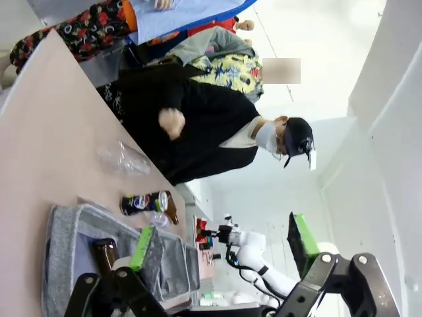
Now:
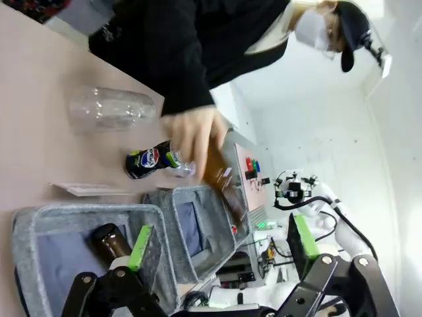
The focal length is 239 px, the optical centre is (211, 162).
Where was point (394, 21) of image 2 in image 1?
[356, 120]
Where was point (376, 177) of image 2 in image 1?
hidden
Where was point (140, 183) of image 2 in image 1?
[127, 220]
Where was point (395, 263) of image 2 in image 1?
out of view
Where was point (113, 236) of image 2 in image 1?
[111, 246]
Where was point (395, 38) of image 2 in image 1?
[354, 135]
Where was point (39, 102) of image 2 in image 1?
[81, 138]
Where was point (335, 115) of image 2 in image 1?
[291, 203]
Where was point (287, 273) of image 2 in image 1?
out of view
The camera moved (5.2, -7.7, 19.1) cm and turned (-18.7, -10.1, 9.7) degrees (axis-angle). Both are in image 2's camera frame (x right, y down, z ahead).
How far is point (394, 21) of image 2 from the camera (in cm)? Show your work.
In image 1: (356, 120)
Lens distortion: too large to triangulate
Depth ≈ 150.2 cm
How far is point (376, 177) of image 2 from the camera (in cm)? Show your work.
In image 1: hidden, so can't triangulate
Depth ≈ 292.5 cm
